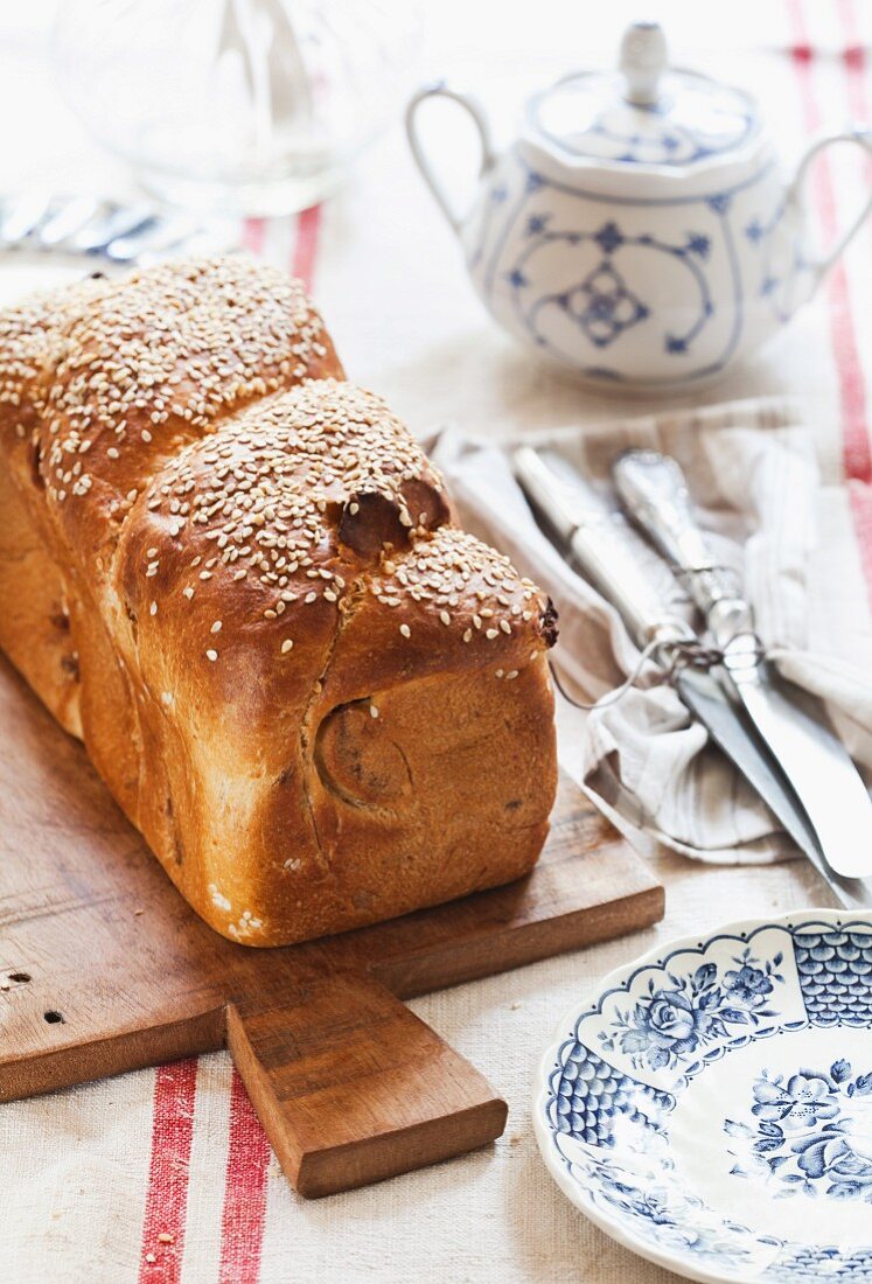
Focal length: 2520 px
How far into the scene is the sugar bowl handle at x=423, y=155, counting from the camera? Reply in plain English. 92.5 cm, roughly.
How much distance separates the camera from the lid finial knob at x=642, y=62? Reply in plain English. 87.0 cm, roughly.
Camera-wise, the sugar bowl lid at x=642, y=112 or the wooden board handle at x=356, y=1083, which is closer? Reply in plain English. The nearer one is the wooden board handle.
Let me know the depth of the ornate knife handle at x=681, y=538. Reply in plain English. About 83.2 cm from the camera.
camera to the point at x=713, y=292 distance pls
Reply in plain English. That's 88.7 cm.
